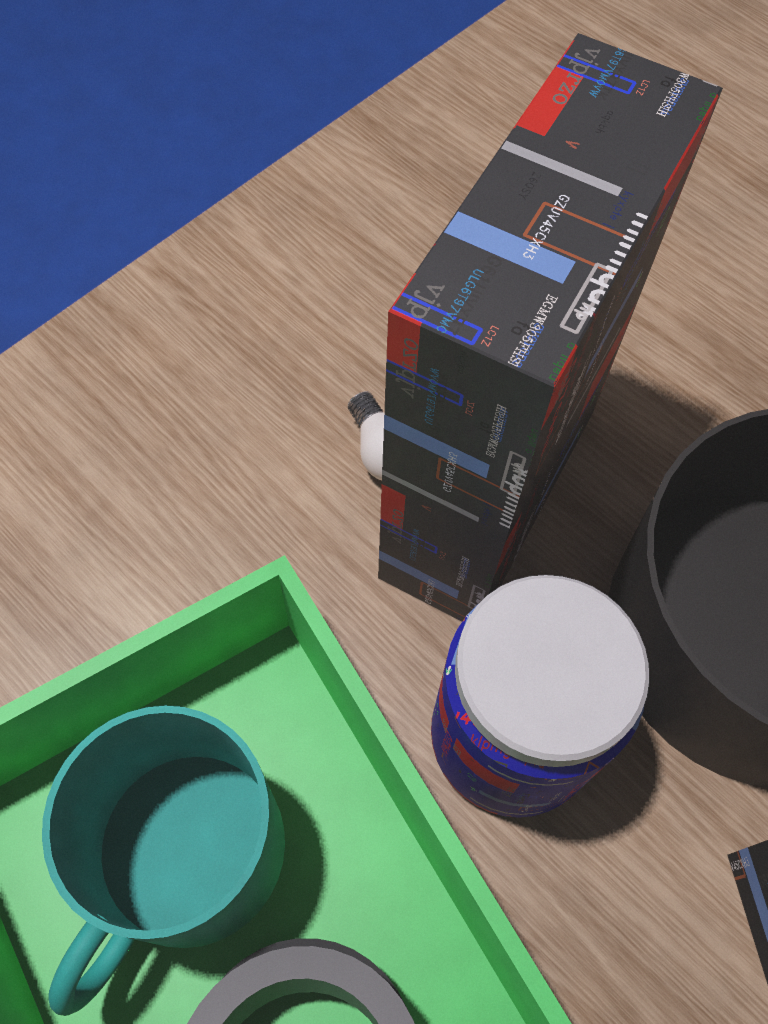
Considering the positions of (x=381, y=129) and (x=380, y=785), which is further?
(x=381, y=129)

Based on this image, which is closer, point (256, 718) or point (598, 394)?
point (256, 718)

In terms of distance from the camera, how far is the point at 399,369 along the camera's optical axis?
1.164 ft

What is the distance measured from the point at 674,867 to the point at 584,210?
31.7 cm

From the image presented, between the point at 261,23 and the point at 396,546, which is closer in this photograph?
the point at 396,546

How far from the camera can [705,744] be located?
474 mm

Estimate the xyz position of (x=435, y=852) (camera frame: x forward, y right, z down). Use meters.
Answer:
(0.440, 0.023, 0.152)

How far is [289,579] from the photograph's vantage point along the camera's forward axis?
46.1cm

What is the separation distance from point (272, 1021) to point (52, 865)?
0.135 metres

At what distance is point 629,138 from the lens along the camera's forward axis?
1.196 ft

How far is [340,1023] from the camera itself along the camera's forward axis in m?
0.445

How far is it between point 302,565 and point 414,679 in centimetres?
8.9

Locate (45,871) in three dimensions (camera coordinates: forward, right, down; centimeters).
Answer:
(47.0, -16.2, 17.2)

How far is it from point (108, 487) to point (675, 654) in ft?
1.062

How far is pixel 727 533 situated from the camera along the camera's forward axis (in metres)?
0.555

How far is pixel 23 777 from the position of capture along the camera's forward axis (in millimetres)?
489

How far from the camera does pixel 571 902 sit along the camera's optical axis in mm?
472

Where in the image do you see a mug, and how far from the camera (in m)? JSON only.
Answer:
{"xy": [157, 841], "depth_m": 0.474}
